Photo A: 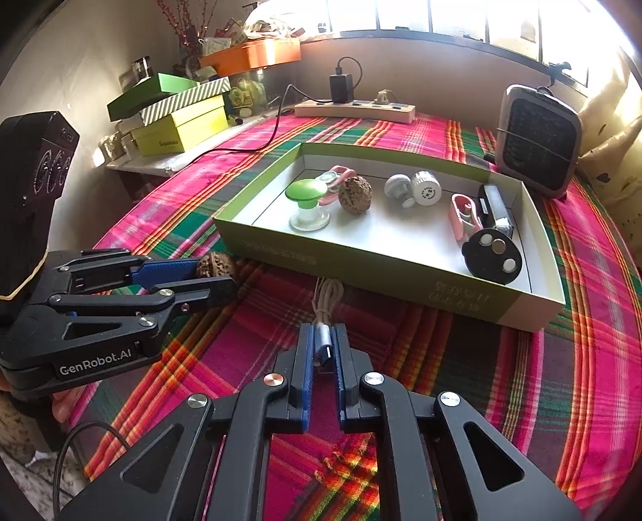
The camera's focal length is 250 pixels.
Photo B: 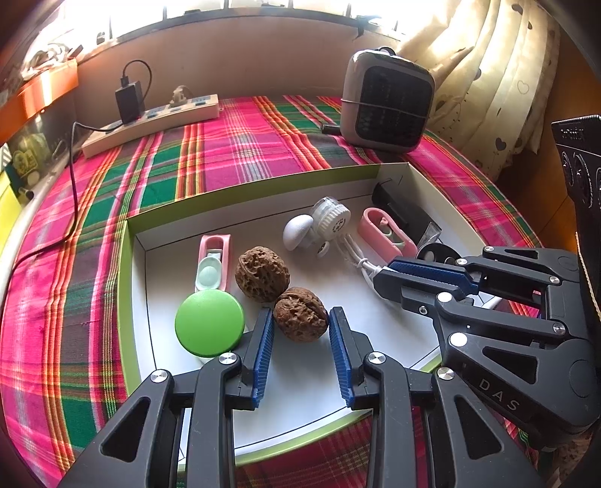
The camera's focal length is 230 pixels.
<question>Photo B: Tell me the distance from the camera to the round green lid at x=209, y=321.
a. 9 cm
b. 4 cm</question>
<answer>a. 9 cm</answer>
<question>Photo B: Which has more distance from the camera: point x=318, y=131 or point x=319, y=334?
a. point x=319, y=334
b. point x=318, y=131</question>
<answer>b. point x=318, y=131</answer>
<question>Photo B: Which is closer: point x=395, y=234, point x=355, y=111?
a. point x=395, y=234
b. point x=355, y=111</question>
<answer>a. point x=395, y=234</answer>
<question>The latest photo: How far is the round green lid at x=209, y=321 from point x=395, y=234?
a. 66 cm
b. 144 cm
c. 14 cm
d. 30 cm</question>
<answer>c. 14 cm</answer>
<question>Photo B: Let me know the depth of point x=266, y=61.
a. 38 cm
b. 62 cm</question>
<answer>a. 38 cm</answer>
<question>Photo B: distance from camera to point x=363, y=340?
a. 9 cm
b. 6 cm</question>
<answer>a. 9 cm</answer>
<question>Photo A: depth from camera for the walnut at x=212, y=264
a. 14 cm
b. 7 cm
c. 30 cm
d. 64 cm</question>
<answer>a. 14 cm</answer>
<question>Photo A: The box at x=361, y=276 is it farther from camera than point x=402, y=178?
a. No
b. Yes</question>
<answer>a. No</answer>
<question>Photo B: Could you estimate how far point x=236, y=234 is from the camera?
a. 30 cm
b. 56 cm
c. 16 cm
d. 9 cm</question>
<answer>c. 16 cm</answer>
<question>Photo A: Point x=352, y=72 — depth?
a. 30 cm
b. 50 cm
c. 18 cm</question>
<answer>b. 50 cm</answer>
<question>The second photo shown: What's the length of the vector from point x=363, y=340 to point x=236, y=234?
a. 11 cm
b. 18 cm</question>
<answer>a. 11 cm</answer>
